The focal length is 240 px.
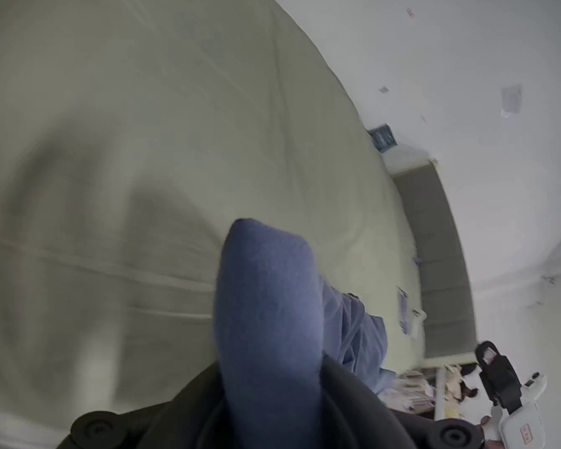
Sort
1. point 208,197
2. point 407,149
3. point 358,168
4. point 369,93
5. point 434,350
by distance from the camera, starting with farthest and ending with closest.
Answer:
point 407,149 → point 369,93 → point 434,350 → point 358,168 → point 208,197

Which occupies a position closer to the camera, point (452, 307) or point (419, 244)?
point (452, 307)

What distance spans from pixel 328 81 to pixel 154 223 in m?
0.766

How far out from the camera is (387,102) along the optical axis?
1.077 metres

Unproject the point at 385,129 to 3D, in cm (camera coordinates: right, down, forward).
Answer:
(60.6, -56.3, 123.2)

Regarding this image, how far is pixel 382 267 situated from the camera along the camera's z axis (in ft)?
1.960

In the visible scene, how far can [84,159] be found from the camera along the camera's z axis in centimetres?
10.6

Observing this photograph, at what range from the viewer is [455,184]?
1533mm

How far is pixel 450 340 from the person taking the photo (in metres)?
0.818

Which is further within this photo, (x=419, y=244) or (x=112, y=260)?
(x=419, y=244)

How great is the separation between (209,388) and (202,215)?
0.128m

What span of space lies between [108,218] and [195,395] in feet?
0.352

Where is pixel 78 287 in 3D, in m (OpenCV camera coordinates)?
(-0.104, 0.030, 0.089)

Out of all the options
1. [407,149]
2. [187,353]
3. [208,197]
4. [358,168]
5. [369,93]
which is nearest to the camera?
[187,353]

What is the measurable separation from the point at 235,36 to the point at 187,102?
0.636 feet

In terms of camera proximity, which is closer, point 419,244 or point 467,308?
point 467,308

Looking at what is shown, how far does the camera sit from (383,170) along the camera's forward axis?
108.3cm

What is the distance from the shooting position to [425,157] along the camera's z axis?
4.457 ft

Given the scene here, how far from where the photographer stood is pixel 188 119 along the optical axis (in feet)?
0.589

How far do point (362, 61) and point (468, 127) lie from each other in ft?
2.639

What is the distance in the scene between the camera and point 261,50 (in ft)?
1.084

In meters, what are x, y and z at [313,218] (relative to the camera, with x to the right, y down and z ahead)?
(0.045, -0.009, 0.320)

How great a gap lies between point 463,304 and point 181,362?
1.223m
